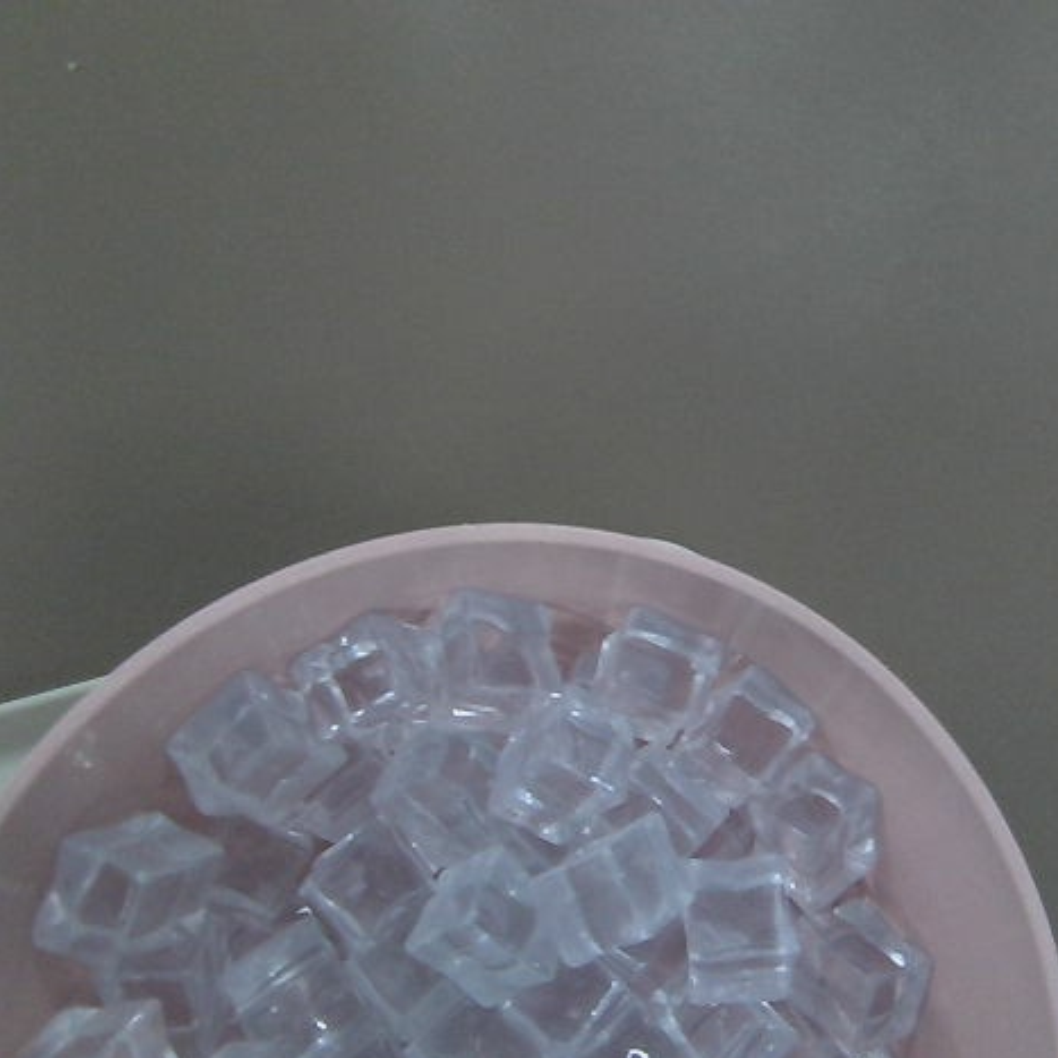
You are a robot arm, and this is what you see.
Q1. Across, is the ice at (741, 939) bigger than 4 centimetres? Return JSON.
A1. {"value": false}

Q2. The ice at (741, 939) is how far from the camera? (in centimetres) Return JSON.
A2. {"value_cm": 22.0}

